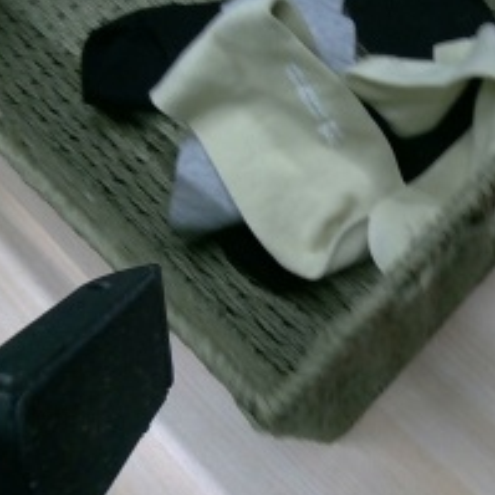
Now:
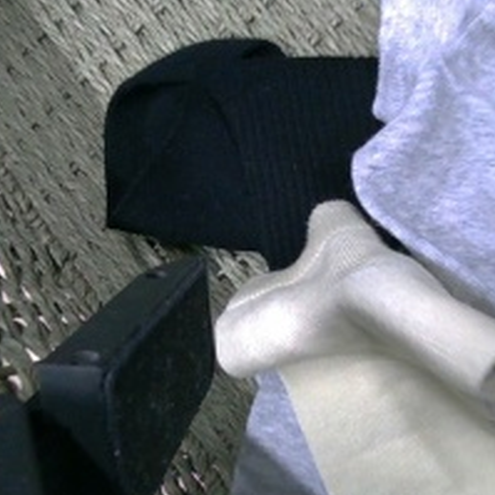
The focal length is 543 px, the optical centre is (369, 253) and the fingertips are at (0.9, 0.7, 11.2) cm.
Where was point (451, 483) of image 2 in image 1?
[307, 178]
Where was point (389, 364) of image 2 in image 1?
[257, 107]
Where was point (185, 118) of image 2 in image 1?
[133, 48]
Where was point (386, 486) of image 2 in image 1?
[266, 184]
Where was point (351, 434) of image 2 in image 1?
[240, 152]
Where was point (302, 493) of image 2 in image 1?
[215, 210]
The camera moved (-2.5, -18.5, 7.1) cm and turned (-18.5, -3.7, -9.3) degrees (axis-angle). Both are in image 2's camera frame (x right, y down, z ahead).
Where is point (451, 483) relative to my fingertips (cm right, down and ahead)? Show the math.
Same point in image 1: (307, 178)
Lens distortion: small
With the camera's turn undone = (307, 178) rotated by (18.5, 3.7, 9.3) degrees = (367, -22)
Parallax in y = -22 − 483 = -505 px
Pixels from centre = -22 − 253 = -275 px
Depth = (focal length × move down − pixels from centre × move ahead) ÷ parallax = (543 × (-18.5) − (-275) × 7.1) ÷ (-505) = (-10045.5 − (-1952.5)) ÷ (-505) = -8093 ÷ (-505) = 16.0 cm
Right of the camera = (x − centre x) × depth ÷ focal length = (451 − 369) × 16.0 ÷ 543 = 2.4 cm
Down from the camera = (y − centre y) × depth ÷ focal length = (483 − 253) × 16.0 ÷ 543 = 6.8 cm
Offset = (right, down, depth) − fingertips = (2.4, 6.8, 16.0) − (0.9, 0.7, 11.2) = (1.5, 6.1, 4.8) cm
If I closed now, would that point be between the fingertips? no
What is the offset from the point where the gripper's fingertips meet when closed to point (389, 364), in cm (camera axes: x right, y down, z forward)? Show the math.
Same point in image 1: (257, 107)
Lens distortion: small
With the camera's turn undone = (257, 107) rotated by (18.5, 3.7, 9.3) degrees = (323, -120)
Parallax in y = -120 − 364 = -484 px
Pixels from centre = -120 − 253 = -373 px
Depth = (focal length × move down − pixels from centre × move ahead) ÷ parallax = (543 × (-18.5) − (-373) × 7.1) ÷ (-484) = (-10045.5 − (-2648.3)) ÷ (-484) = -7397.2 ÷ (-484) = 15.3 cm
Right of the camera = (x − centre x) × depth ÷ focal length = (389 − 369) × 15.3 ÷ 543 = 0.6 cm
Down from the camera = (y − centre y) × depth ÷ focal length = (364 − 253) × 15.3 ÷ 543 = 3.1 cm
Offset = (right, down, depth) − fingertips = (0.6, 3.1, 15.3) − (0.9, 0.7, 11.2) = (-0.3, 2.4, 4.1) cm
If I closed now, would that point be between the fingertips? no
